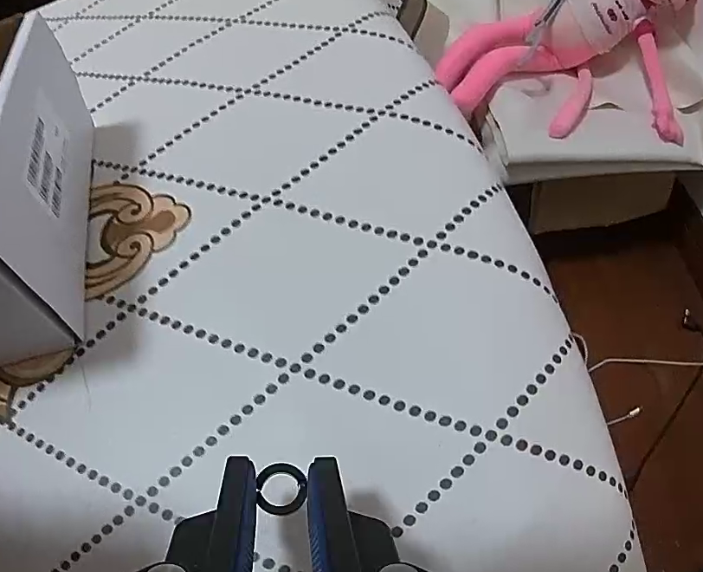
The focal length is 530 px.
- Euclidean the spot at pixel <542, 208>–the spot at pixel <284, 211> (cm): 47
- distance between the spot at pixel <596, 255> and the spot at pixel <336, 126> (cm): 58
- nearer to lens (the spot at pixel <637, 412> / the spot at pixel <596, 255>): spot at pixel <637, 412>
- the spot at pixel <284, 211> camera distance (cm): 19
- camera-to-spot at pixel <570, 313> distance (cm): 64
